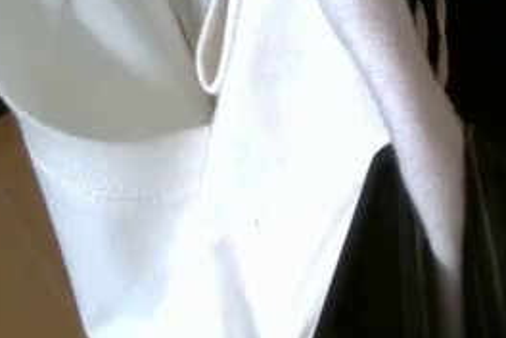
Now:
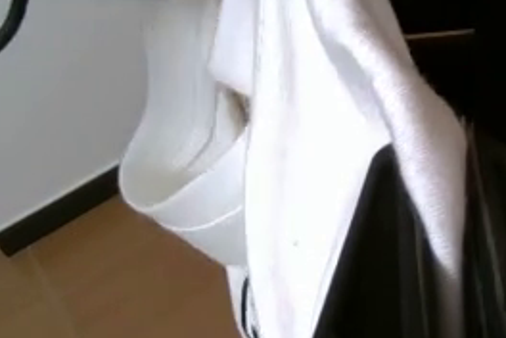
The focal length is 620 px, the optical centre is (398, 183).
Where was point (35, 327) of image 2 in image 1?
out of view
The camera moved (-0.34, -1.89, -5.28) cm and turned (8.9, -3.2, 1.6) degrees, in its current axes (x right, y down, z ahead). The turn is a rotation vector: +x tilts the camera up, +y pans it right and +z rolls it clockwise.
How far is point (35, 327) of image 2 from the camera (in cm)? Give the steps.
Same point in image 1: out of view, so can't triangulate
Depth ≈ 170.4 cm
